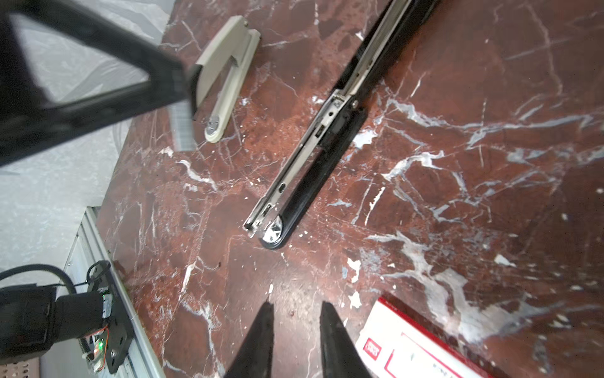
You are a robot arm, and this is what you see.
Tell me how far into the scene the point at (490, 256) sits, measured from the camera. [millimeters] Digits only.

129

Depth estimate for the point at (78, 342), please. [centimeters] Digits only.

42.9

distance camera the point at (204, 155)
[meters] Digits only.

0.313

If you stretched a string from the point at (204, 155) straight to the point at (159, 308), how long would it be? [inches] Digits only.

8.4

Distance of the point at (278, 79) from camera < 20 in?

Yes

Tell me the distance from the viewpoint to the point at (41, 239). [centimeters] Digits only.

52.7

